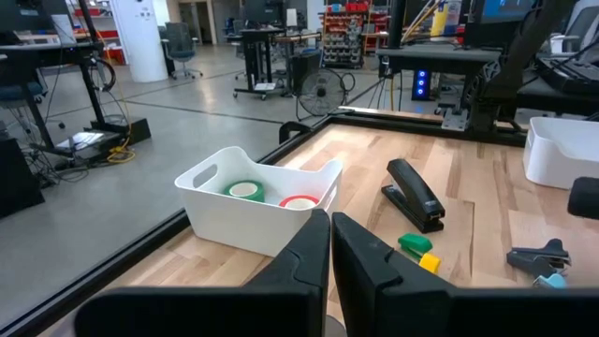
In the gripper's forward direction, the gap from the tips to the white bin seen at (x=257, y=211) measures 20.4 cm.
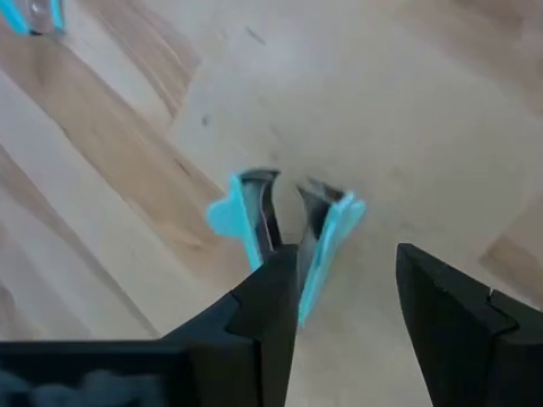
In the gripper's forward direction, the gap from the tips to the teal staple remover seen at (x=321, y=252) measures 1.9 cm.
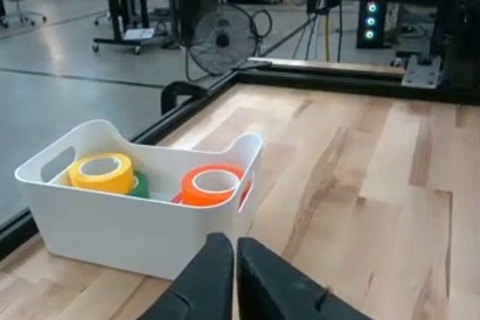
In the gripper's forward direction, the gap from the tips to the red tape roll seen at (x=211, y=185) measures 28.3 cm.
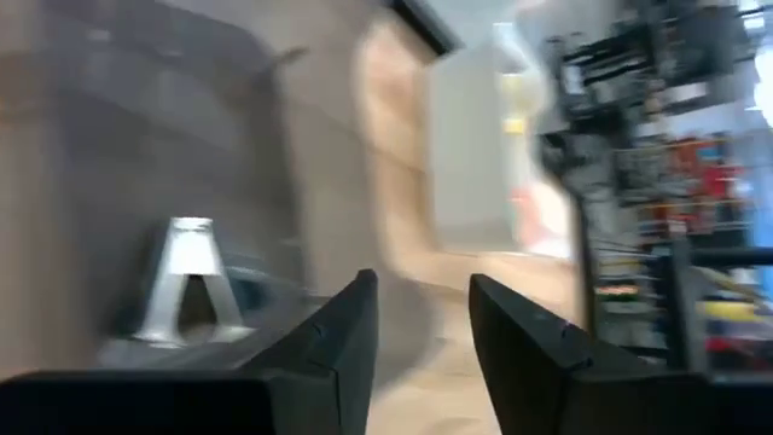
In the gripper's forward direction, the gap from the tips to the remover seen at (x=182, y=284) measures 4.6 cm.
